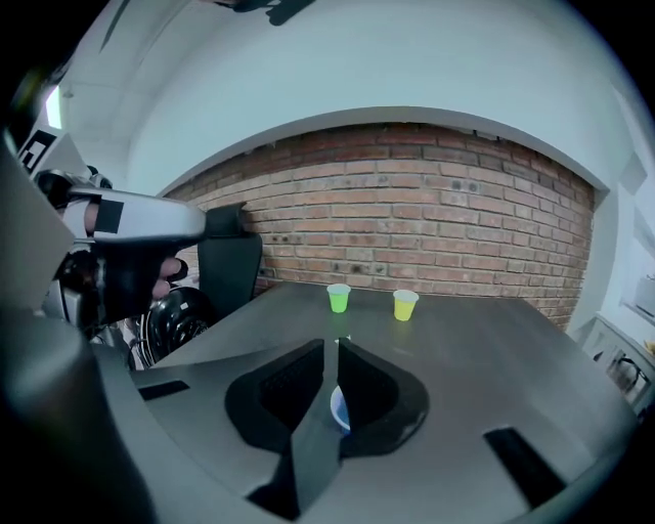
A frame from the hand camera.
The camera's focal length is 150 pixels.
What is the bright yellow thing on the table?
A cup
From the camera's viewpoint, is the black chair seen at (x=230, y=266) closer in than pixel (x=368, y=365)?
no
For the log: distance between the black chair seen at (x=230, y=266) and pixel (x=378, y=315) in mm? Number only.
641
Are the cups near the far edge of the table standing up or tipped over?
Standing upright
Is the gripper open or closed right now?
Slightly open
